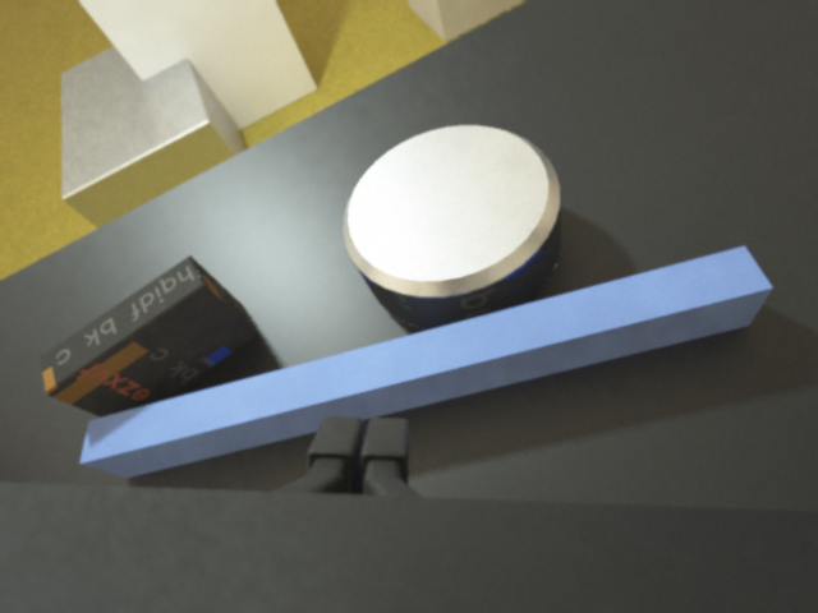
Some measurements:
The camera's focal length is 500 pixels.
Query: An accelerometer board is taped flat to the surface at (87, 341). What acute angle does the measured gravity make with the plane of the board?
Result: 90 deg
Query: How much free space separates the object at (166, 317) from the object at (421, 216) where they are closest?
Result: 5 cm
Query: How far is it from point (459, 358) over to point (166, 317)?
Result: 11 cm
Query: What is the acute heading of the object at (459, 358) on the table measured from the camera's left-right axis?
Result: 9 deg
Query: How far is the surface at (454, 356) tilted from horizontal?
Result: 0 deg
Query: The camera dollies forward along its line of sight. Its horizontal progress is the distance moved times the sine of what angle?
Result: 34 deg
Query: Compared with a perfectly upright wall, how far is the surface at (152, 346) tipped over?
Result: 0 deg
